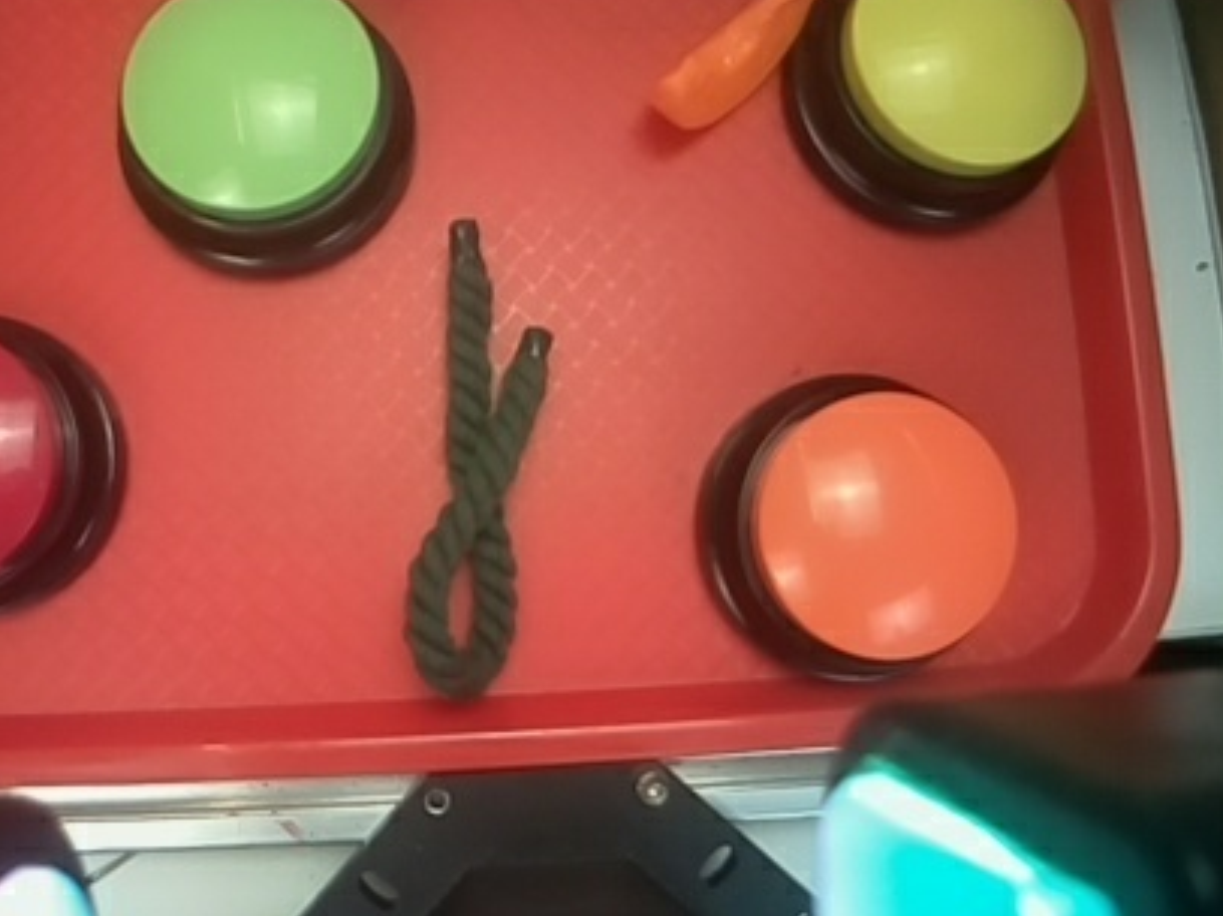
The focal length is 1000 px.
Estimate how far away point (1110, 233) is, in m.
0.29
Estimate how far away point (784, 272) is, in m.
0.30
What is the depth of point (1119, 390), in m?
0.29
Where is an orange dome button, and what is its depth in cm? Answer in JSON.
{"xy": [887, 501], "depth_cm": 26.0}
